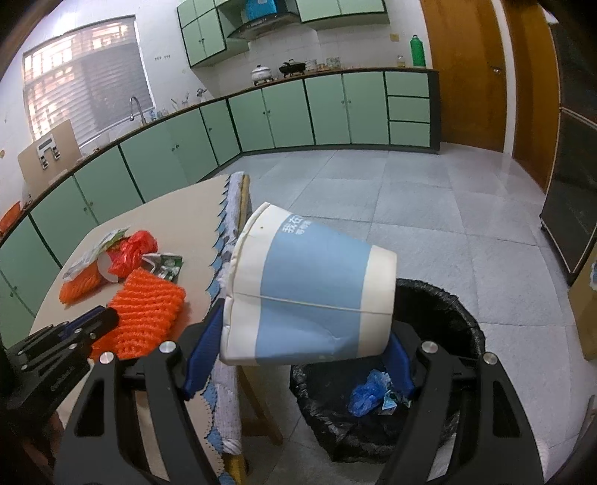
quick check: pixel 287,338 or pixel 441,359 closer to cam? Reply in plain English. Pixel 441,359 sits closer.
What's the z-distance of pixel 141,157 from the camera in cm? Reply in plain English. The camera is 132.7 cm from pixel 141,157.
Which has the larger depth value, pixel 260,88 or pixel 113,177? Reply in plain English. Pixel 260,88 is deeper.
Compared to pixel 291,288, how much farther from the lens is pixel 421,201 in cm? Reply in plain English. About 100.9 cm.
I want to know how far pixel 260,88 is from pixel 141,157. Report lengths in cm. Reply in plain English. Roughly 125.1 cm in a straight line.
